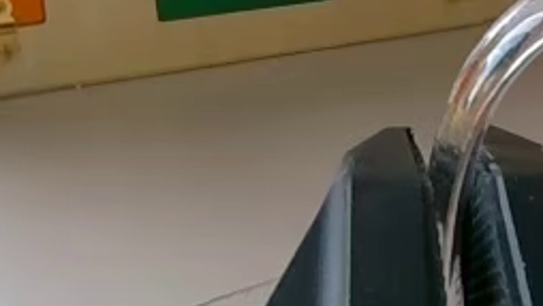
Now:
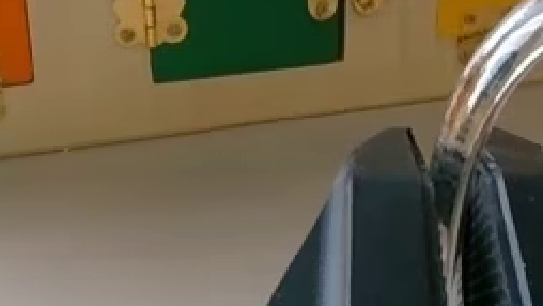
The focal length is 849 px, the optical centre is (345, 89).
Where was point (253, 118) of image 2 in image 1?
[253, 54]
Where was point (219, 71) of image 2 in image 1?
[220, 9]
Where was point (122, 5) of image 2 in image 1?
out of view
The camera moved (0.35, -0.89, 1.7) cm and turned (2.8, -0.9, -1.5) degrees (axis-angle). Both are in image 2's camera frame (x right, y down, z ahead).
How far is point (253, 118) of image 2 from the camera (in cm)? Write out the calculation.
Match in image 1: (253, 54)
Lens distortion: small
Corrected for the turn = (253, 54) rotated by (-2.8, 0.9, 1.5) degrees = (267, 93)
Parallax in y = 93 - 118 = -25 px
Pixels from centre = 93 - 89 = 4 px
Depth = (focal length * move down - pixels from centre * move ahead) / parallax = (849 * (-0.89) - 4 * 1.7) / (-25) = (-755.61 - 6.8) / (-25) = -762.41 / (-25) = 30.5 cm
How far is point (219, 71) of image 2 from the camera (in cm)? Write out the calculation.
Match in image 1: (220, 9)
Lens distortion: small
Corrected for the turn = (220, 9) rotated by (-2.8, 0.9, 1.5) degrees = (236, 48)
Parallax in y = 48 - 71 = -23 px
Pixels from centre = 48 - 89 = -41 px
Depth = (focal length * move down - pixels from centre * move ahead) / parallax = (849 * (-0.89) - (-41) * 1.7) / (-23) = (-755.61 - (-69.7)) / (-23) = -685.91 / (-23) = 29.8 cm
